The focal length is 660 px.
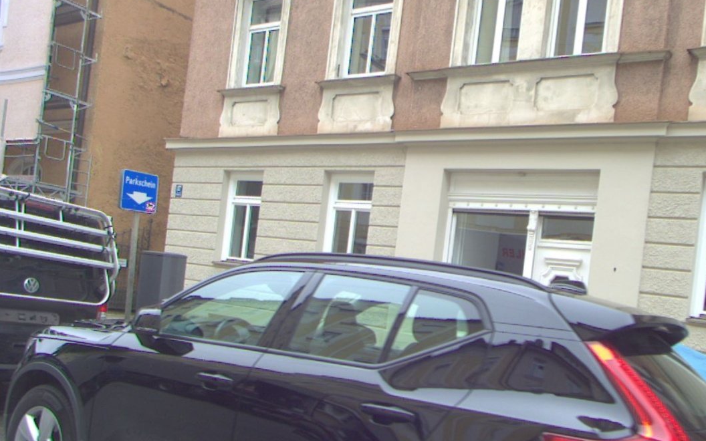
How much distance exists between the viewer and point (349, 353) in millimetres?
3179

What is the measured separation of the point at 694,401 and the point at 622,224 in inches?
269

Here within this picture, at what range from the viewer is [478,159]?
1003 centimetres

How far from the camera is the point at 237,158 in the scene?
528 inches

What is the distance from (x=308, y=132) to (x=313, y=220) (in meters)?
1.60

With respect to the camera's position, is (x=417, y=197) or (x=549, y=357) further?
(x=417, y=197)

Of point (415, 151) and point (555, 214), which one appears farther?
point (415, 151)

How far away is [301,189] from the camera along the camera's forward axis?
12265mm

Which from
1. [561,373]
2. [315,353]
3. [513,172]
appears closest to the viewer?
[561,373]

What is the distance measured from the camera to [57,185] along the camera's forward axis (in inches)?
685

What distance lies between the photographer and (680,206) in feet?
26.8

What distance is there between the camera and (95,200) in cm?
1672

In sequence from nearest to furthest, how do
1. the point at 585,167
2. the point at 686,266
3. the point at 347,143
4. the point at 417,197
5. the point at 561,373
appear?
1. the point at 561,373
2. the point at 686,266
3. the point at 585,167
4. the point at 417,197
5. the point at 347,143

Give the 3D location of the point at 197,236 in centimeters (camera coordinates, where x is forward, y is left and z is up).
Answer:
(1385, 315, -34)

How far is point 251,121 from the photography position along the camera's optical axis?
13365 millimetres

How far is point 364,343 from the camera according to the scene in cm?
319

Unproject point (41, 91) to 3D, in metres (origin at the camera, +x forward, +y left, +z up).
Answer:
(15.61, 6.84, 2.70)

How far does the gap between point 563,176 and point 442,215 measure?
1.96 metres

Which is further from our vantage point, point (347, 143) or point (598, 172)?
point (347, 143)

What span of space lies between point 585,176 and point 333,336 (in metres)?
7.10

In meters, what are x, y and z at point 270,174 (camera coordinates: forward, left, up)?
(12.82, 1.54, 0.82)

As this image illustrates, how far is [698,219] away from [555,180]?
2.09 metres

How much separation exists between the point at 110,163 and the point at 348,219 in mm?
6956
